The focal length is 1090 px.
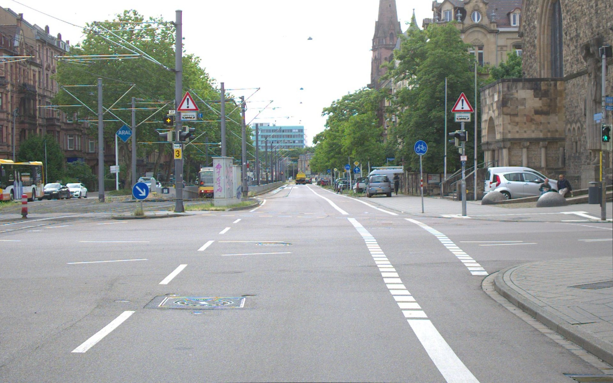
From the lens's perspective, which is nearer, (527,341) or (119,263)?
(527,341)

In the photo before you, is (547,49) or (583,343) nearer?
(583,343)

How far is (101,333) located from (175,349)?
1224 mm

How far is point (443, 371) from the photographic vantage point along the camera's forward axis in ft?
29.7

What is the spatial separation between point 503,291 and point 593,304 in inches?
88.2

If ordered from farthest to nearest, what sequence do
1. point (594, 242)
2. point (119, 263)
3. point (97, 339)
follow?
point (594, 242), point (119, 263), point (97, 339)

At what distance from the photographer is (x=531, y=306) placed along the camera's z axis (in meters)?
12.9

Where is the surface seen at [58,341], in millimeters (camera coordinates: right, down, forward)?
(-2324, 1438, 10329)

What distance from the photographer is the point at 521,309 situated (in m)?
13.3

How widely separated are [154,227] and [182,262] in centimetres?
1074

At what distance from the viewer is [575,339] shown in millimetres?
10804

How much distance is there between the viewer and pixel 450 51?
76.8m

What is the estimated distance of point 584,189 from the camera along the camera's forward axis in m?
52.1

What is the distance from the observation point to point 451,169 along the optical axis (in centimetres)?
7782

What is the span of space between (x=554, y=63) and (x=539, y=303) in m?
58.0

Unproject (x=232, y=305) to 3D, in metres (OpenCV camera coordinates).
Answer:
(-0.88, 1.43, 13.40)

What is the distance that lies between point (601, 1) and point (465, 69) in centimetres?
2169

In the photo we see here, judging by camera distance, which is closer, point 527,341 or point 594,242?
point 527,341

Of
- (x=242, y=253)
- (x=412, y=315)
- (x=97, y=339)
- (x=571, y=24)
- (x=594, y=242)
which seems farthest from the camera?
(x=571, y=24)

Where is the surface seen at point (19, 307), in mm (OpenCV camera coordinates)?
(-3355, 1402, 12900)

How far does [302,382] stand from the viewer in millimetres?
8461

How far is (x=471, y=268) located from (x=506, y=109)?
47419 mm

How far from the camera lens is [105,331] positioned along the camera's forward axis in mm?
11037
